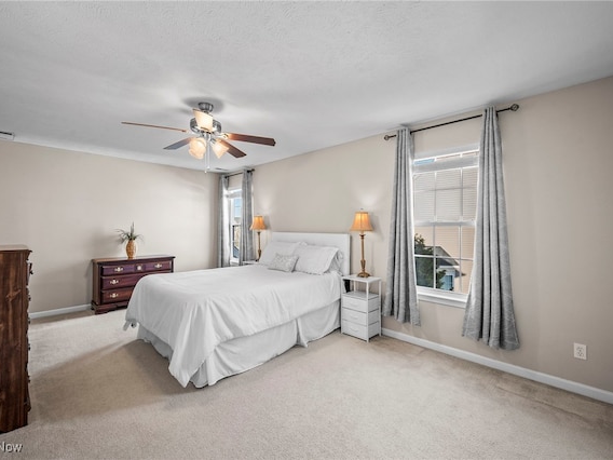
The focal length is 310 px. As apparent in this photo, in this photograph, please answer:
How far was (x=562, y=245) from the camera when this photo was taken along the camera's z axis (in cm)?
266

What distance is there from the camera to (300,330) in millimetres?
3453

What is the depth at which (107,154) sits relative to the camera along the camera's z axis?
5.04 m

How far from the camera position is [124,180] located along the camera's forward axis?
5299 mm

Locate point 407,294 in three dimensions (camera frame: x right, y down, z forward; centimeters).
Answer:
(119, 75, 359)

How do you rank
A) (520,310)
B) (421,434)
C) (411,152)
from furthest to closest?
(411,152)
(520,310)
(421,434)

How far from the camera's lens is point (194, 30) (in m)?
1.90

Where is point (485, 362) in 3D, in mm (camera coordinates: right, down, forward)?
(1784, 1321, 3052)

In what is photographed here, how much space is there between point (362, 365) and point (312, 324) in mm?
819

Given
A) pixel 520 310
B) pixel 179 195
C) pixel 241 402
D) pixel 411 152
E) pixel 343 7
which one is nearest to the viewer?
pixel 343 7

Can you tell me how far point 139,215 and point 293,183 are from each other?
2.82 meters

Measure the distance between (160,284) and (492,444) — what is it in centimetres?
315

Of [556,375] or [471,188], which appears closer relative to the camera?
[556,375]

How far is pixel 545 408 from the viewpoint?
2331 millimetres

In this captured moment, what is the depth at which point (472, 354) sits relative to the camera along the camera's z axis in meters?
3.14

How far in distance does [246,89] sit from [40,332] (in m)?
4.00

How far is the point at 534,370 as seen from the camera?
2.78 meters

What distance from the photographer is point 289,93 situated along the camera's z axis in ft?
9.11

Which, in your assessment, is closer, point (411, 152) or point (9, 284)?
point (9, 284)

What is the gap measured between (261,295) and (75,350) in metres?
2.18

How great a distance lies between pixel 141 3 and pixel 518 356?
156 inches

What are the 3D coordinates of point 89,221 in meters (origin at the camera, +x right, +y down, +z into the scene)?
(-3.51, -0.13, 4.97)

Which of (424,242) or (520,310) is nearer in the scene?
(520,310)
